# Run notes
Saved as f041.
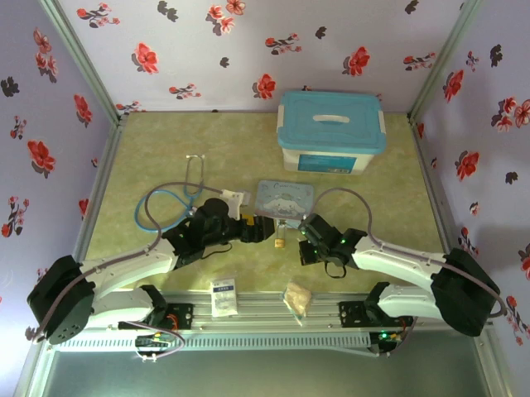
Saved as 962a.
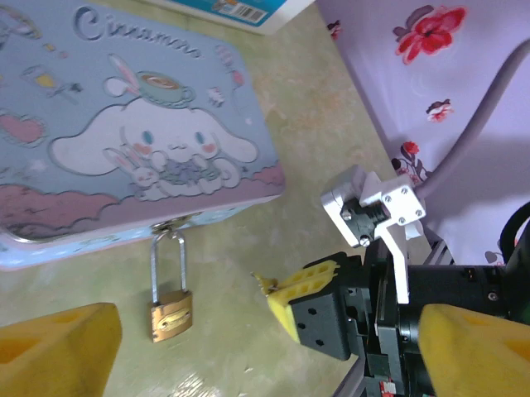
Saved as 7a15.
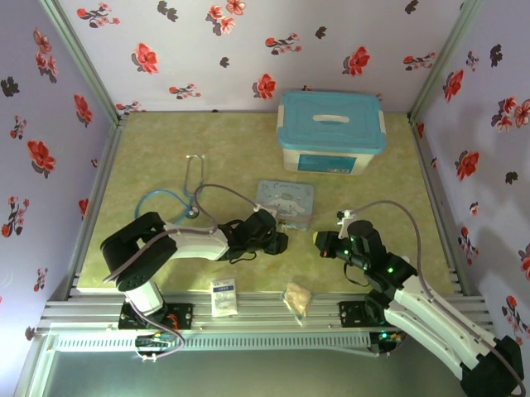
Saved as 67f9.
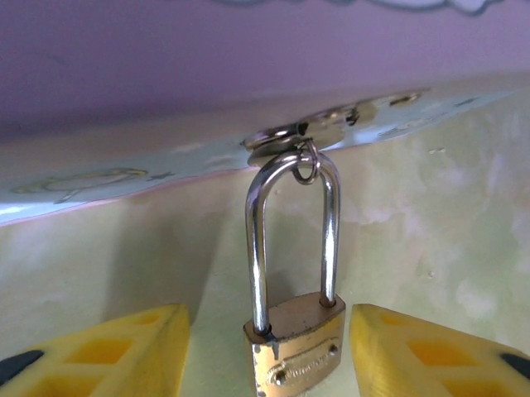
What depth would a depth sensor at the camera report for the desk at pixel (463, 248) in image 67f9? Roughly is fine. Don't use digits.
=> fifteen centimetres
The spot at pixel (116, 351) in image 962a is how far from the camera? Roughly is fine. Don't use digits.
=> nine centimetres
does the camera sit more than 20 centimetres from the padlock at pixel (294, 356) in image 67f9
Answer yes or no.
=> no
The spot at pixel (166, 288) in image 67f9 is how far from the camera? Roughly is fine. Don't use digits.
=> ten centimetres
